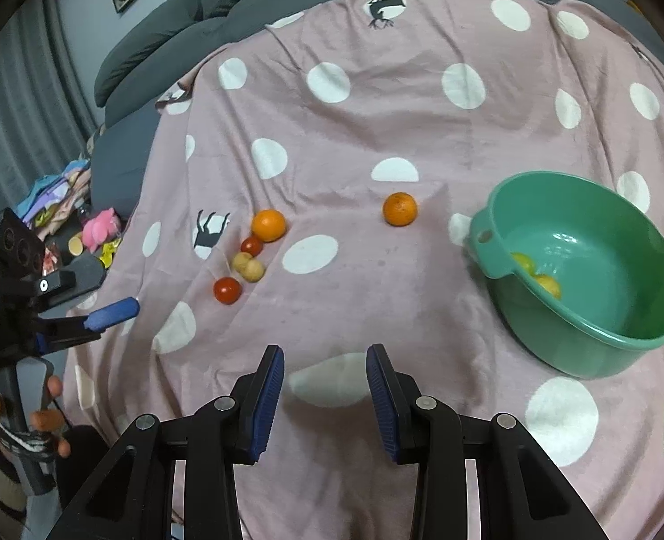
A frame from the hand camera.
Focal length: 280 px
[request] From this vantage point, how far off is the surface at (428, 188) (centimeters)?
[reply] Looking through the camera, the surface at (428, 188) is about 31.8 cm away.
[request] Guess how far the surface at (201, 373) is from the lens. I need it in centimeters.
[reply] Measured from the camera, the surface at (201, 373) is 18.9 cm away.
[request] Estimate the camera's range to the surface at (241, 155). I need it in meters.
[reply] The surface at (241, 155) has a depth from the camera of 0.392 m.
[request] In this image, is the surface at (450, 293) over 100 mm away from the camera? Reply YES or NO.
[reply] YES
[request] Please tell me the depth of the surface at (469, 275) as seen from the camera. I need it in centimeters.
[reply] The camera sees the surface at (469, 275) at a depth of 19.1 cm.
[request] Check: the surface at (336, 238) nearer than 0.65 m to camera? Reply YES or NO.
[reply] YES
